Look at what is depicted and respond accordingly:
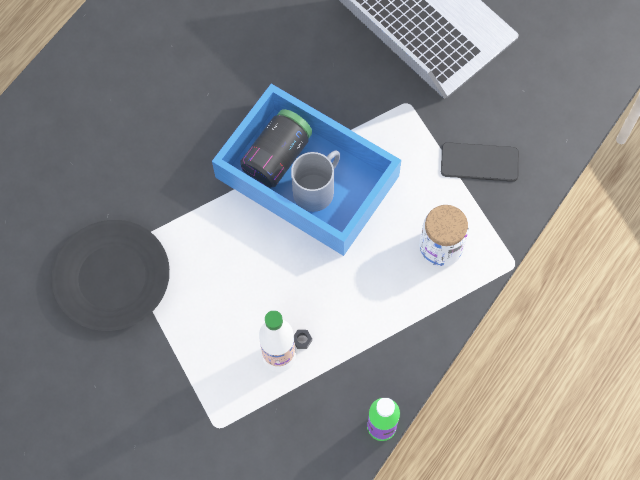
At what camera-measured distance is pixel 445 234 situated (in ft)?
6.874

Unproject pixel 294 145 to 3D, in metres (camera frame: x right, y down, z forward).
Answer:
(-0.049, -0.181, 2.216)

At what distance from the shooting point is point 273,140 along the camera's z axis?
220.2cm

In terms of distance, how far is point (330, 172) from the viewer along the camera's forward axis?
7.221 feet

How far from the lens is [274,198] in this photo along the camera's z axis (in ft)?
7.123

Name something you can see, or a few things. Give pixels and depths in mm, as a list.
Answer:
- bottle [383, 419]: 1960 mm
- laptop [437, 36]: 2367 mm

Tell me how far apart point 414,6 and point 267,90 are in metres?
0.380

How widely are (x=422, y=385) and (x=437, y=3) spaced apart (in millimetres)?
809

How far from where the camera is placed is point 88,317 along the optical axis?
7.066 feet

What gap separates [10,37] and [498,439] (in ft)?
5.911

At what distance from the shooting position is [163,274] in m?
2.180

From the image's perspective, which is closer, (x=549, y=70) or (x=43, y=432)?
(x=43, y=432)

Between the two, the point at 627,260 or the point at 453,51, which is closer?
the point at 453,51

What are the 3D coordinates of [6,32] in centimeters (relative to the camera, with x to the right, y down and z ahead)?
(-91.8, -60.8, 338.8)

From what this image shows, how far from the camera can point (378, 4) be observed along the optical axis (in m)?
2.396

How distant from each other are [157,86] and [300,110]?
313mm

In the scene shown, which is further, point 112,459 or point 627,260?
point 627,260

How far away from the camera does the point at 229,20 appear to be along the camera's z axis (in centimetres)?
240.0
